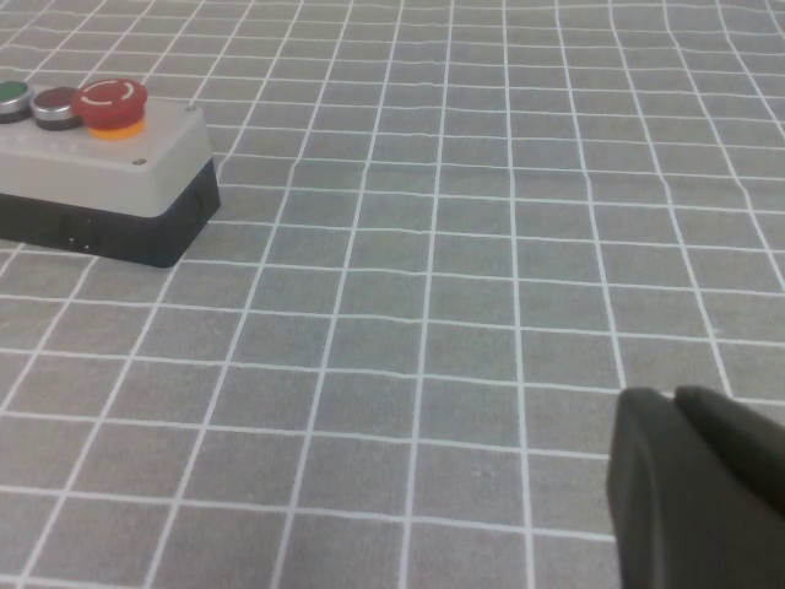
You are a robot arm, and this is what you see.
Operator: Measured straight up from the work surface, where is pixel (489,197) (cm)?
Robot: 0.0
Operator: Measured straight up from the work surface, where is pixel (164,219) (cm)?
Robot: 3.1
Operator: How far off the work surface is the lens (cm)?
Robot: 26.6
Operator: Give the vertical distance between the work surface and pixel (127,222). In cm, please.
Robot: 3.0
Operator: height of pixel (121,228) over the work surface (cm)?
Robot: 2.5
